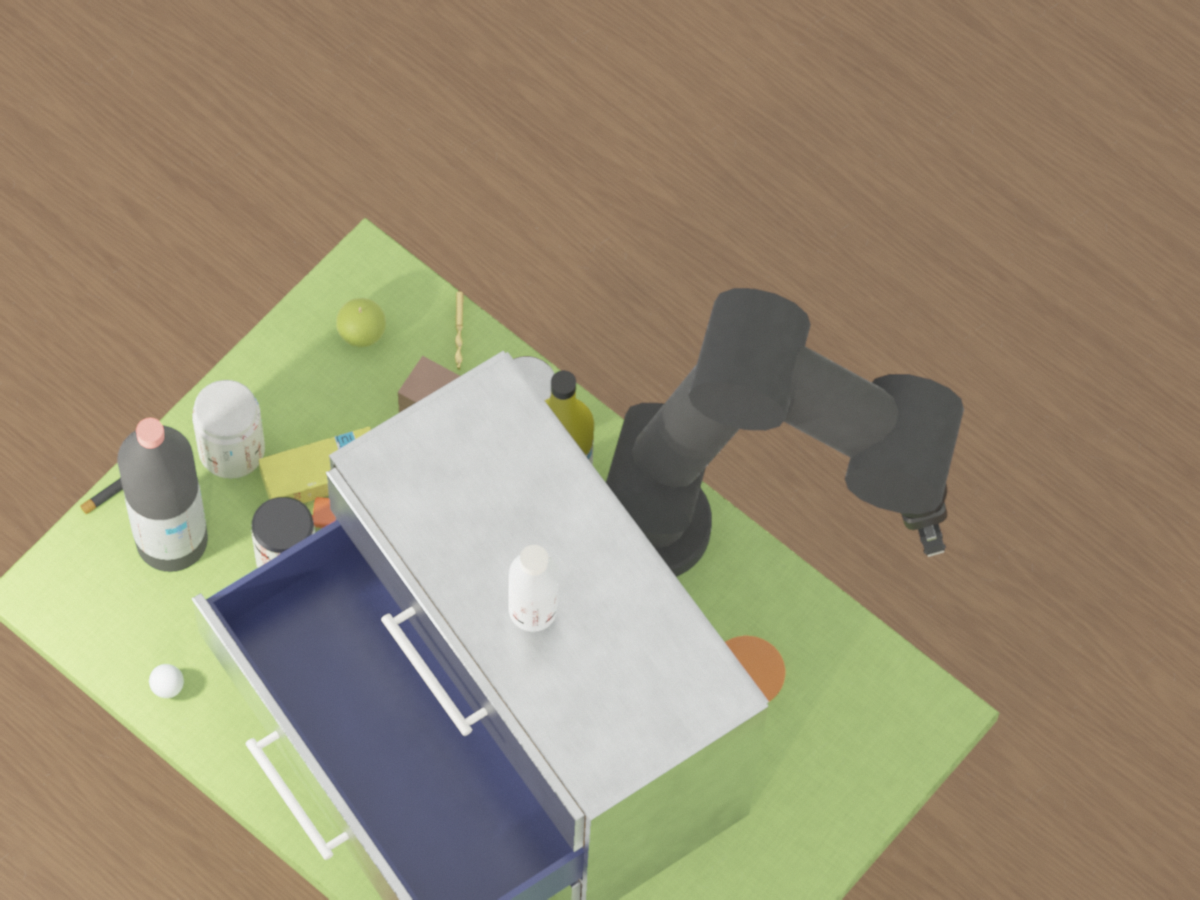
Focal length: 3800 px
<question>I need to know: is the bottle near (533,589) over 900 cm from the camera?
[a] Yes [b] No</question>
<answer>[b]</answer>
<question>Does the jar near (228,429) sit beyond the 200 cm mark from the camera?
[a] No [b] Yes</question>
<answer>[b]</answer>
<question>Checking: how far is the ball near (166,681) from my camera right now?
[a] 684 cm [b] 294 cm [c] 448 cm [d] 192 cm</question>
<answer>[c]</answer>
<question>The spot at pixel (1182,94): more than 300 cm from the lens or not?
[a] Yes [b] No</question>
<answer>[a]</answer>
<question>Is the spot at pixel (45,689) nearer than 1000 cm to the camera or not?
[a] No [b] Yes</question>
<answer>[b]</answer>
